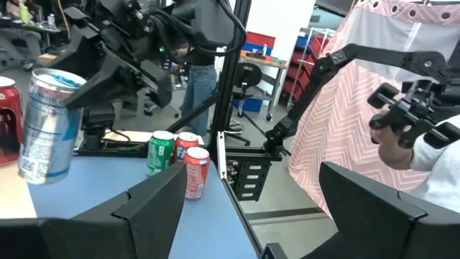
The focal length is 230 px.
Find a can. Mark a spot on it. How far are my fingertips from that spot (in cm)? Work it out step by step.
Where the fingertips would meet: pixel (254, 172), depth ≈ 11.0 cm
Can: pixel (47, 126), depth ≈ 26.9 cm
Ahead = object depth − fingertip depth = 26.9 − 11.0 = 15.9 cm
Right of the fingertips ≈ -22.7 cm
Down from the fingertips ≈ -2.6 cm
Straight-line distance = √(ahead² + right² + down²) = √(15.9² + (-22.7)² + (-2.6)²) = 27.8 cm
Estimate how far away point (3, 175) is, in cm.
31.7
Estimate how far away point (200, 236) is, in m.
0.503
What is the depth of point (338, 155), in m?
2.058
